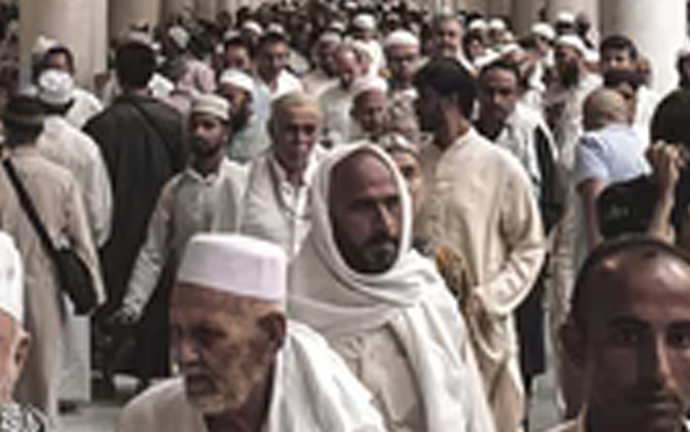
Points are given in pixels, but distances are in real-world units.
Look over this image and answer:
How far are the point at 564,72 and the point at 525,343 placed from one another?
401 centimetres

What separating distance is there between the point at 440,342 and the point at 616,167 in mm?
3755

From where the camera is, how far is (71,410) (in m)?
11.6

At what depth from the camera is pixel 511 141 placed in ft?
35.1

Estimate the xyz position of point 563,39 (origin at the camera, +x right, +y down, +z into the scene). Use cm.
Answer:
(133, -107, 1450)

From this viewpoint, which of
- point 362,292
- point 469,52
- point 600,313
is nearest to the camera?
point 600,313

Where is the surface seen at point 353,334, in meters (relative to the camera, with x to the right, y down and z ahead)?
(0.02, 0.27, 5.52)

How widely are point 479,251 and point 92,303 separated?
2.31 m

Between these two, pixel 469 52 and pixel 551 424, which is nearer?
pixel 551 424

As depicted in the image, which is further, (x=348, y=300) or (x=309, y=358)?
(x=348, y=300)

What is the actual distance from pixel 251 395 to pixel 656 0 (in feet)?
49.0

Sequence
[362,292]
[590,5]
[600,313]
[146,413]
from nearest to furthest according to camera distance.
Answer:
[600,313], [146,413], [362,292], [590,5]

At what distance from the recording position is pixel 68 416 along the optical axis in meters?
11.5

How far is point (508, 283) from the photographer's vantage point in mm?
7656

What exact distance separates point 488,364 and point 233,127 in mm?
4625

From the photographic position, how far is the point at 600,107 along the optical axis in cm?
972

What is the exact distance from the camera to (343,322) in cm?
551

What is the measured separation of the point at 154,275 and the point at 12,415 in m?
5.90

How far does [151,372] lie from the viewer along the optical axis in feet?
38.3

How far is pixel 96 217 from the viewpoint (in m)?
11.3

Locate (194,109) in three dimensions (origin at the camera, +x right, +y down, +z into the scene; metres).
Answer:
(-0.65, -0.46, 10.28)

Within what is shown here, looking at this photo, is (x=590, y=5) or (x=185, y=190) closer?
(x=185, y=190)

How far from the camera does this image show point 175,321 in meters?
4.32
